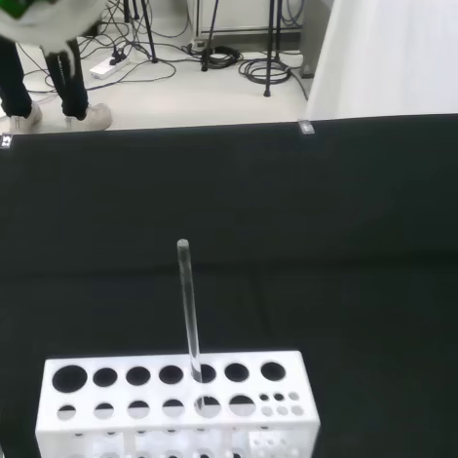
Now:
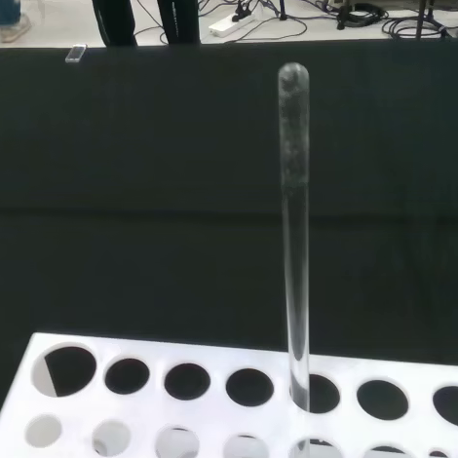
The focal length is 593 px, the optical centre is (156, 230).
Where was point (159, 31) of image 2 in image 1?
[43, 74]
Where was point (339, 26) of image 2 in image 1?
[203, 68]
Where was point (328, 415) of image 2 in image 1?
[211, 383]
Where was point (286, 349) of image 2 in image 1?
[187, 353]
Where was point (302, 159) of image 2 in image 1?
[190, 272]
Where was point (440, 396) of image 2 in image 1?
[264, 367]
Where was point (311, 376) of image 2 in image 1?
[201, 365]
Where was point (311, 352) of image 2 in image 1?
[200, 352]
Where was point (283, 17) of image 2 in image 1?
[154, 60]
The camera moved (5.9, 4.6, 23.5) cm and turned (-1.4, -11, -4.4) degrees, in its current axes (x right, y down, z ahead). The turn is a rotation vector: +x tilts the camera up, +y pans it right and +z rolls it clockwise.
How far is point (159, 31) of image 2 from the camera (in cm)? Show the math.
Match in image 1: (43, 74)
Lens distortion: small
Without the rotation = (43, 74) rotated by (1.4, 11, 4.4) degrees = (170, 57)
Disparity in y = 57 - 31 = 26 px
Pixels from centre = 57 - 230 = -173 px
Depth = (focal length * move down - pixels from centre * move ahead) / disparity = (593 * 4.6 - (-173) * 23.5) / 26 = (2727.8 - (-4065.5)) / 26 = 6793.3 / 26 = 261.3 cm
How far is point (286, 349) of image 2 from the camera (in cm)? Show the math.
Match in image 1: (187, 353)
Lens distortion: small
Without the rotation = (187, 353) rotated by (1.4, 11, 4.4) degrees = (294, 348)
Disparity in x = 294 - 286 = 8 px, too small to triangulate
Depth by eye ≈ 38.7 cm
